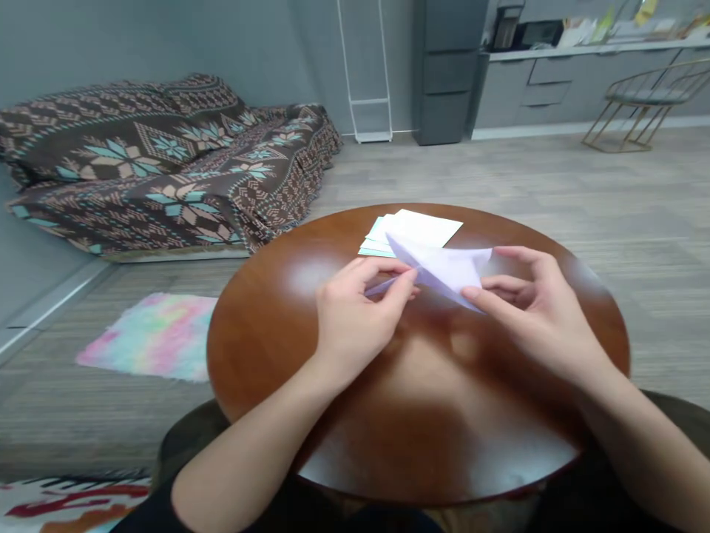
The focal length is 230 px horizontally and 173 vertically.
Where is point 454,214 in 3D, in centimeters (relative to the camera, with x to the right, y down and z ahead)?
(22.1, -15.5, 49.5)

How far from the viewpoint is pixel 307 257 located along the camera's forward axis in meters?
0.46

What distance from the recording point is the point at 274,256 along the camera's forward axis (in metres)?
0.48

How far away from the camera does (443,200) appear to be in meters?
1.80

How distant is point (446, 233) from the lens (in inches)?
17.49

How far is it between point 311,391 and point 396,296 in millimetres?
115

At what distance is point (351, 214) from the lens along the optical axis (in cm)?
54.9

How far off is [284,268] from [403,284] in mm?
293

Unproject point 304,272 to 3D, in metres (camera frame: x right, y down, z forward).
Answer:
(-0.087, 0.014, 0.424)

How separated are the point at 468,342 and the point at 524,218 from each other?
1.93 m

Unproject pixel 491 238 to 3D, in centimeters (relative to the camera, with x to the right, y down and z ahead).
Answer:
(26.1, -7.2, 41.7)

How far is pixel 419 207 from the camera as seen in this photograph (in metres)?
0.54

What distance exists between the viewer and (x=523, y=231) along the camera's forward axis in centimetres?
42.0

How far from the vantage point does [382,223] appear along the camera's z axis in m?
0.50

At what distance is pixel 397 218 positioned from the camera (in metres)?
0.51
